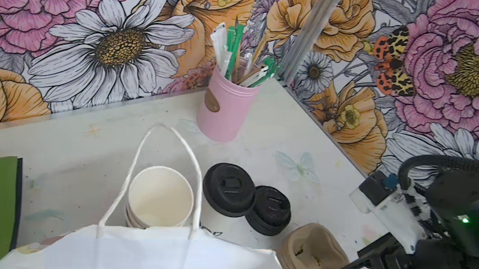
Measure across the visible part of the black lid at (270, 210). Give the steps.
Actual size ~ 8.5 cm
Edges: (262, 234), (278, 190)
Size in the image = sqrt((278 - 262)**2 + (234 - 190)**2) = 47 px
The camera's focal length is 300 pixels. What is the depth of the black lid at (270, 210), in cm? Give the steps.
Distance = focal length * actual size / size in the image = 300 * 8.5 / 47 = 54.3 cm
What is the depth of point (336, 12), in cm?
83.9
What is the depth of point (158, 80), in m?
0.735
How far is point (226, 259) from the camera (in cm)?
26.8
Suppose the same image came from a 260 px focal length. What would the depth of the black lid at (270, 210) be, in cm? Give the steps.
Distance = focal length * actual size / size in the image = 260 * 8.5 / 47 = 47.0 cm
